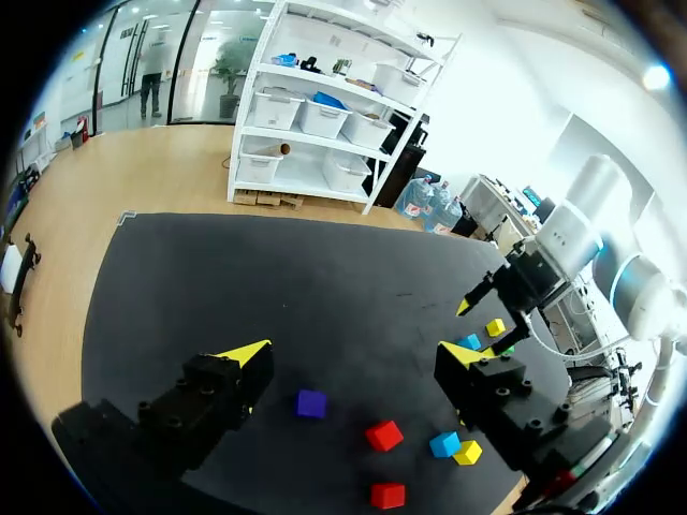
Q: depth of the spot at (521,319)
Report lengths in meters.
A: Around 0.24 meters
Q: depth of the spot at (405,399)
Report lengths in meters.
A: Around 0.27 meters
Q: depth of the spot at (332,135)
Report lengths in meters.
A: Around 1.30 meters
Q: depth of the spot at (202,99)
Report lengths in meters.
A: Around 1.76 meters
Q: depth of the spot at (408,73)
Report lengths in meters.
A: Around 1.00 meters
